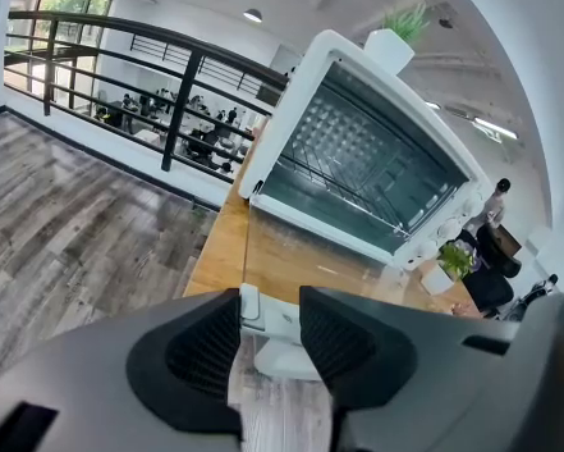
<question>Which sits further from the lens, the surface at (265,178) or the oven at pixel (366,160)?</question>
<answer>the oven at pixel (366,160)</answer>
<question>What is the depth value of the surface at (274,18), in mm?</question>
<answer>3218 millimeters</answer>
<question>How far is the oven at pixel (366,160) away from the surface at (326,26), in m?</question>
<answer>5.685 meters</answer>
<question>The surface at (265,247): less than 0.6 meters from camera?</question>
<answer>yes</answer>
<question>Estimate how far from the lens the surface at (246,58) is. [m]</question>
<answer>0.792 meters</answer>
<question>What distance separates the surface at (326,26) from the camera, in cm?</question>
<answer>331.4 centimeters</answer>
